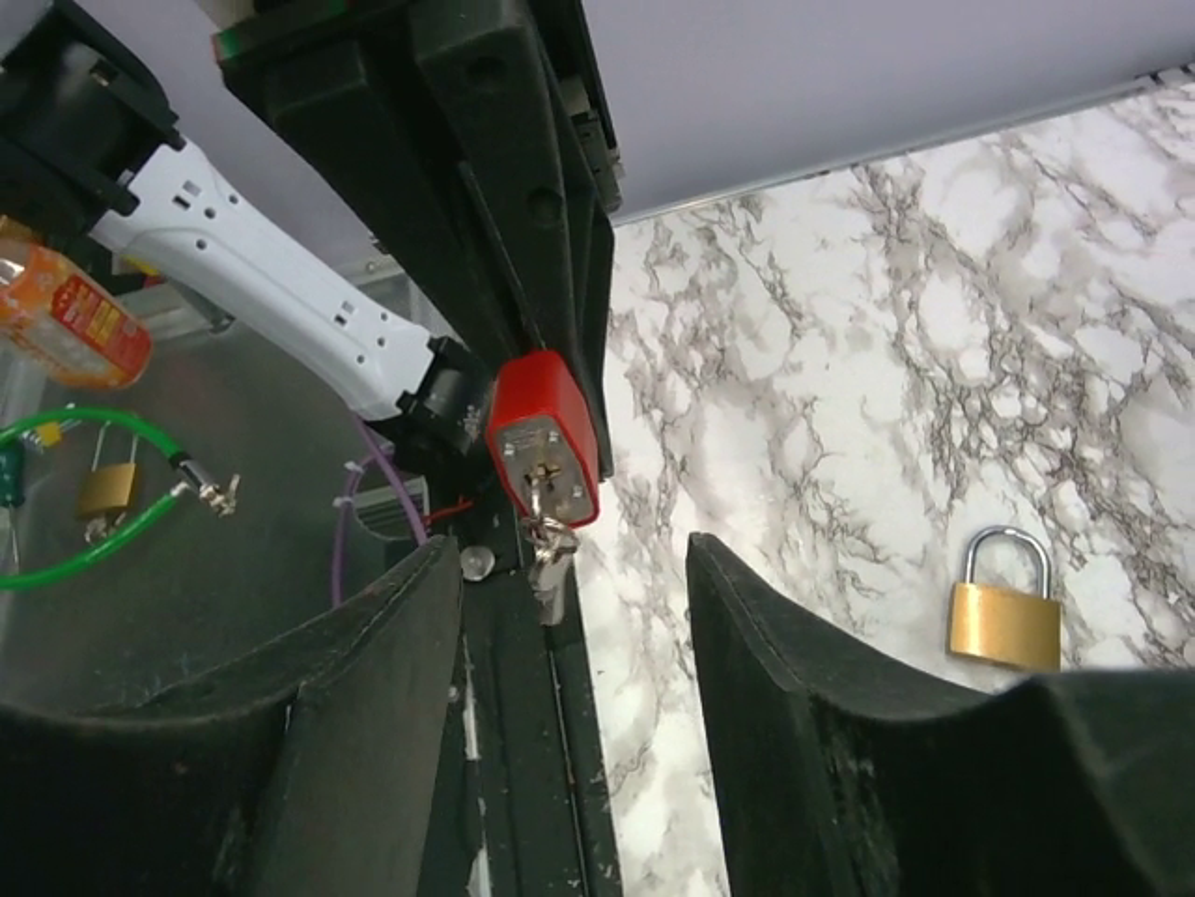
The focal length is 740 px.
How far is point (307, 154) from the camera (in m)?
0.145
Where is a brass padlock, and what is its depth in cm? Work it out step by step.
Position in the image: (1001, 625)
Endpoints: (953, 598), (1050, 598)
Span in pixels = 1050 - 953 = 97 px
Physical span ≈ 6.2 cm
Distance from the camera = focal length * physical span / span in pixels = 740 * 6.2 / 97 = 47.3 cm
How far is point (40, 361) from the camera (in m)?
0.689
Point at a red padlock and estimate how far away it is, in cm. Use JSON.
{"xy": [542, 438], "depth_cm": 16.0}
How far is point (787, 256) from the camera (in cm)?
68.3
